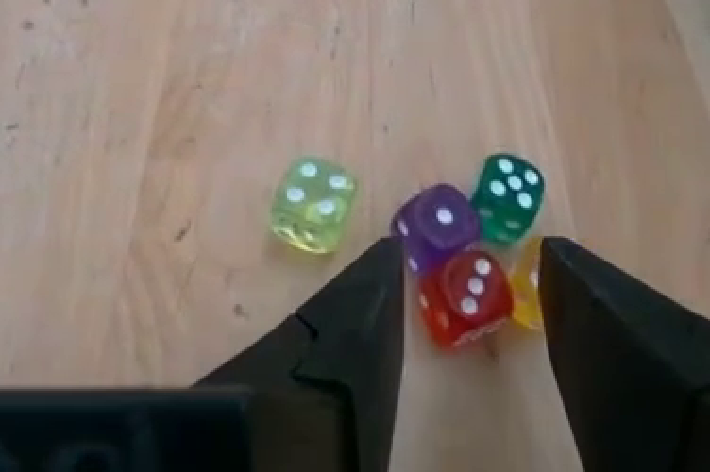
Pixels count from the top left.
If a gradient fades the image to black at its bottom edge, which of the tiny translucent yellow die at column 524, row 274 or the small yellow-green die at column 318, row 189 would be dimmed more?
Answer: the tiny translucent yellow die
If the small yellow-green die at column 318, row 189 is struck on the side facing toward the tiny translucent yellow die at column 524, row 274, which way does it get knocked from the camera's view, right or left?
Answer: left
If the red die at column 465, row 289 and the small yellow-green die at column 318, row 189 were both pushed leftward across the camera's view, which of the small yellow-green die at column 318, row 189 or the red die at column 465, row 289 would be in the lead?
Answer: the small yellow-green die
